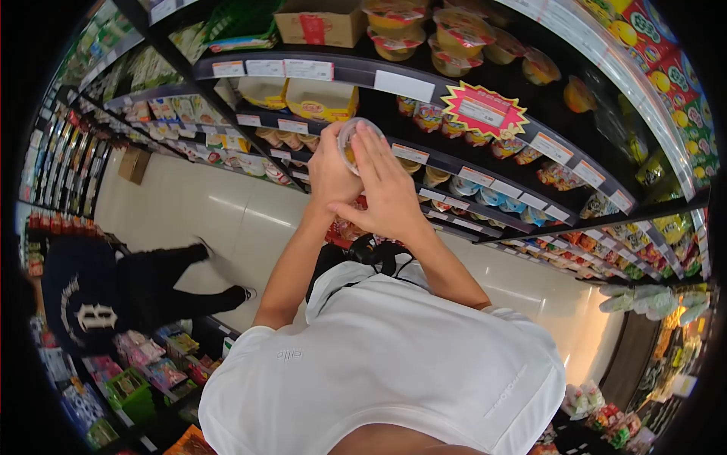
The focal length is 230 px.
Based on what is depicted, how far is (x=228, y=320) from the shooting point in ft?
4.110

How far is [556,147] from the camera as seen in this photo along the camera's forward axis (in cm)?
30.7

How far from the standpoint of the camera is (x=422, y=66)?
0.308 m

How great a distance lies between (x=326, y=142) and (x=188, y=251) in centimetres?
132.4

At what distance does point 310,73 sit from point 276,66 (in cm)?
7.3

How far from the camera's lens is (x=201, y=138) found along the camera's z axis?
3.101 ft

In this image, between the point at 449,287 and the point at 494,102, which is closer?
the point at 494,102

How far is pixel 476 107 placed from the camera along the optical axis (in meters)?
0.313

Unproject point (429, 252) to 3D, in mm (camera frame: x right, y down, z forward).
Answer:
(88, 38, 349)

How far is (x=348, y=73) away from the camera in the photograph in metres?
0.323

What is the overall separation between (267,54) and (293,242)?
0.350 m

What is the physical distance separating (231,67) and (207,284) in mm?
1303

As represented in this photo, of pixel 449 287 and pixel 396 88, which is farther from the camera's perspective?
pixel 449 287

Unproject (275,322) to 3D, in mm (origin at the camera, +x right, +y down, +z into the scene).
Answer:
(-157, 154, 334)

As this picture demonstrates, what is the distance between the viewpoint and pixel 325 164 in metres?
0.297

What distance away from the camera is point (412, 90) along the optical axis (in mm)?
325

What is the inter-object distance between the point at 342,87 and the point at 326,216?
46.3 cm

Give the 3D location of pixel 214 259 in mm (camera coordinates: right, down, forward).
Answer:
(-1049, 212, 1282)

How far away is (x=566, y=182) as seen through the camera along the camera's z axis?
481 millimetres

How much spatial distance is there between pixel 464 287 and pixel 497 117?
0.979 ft
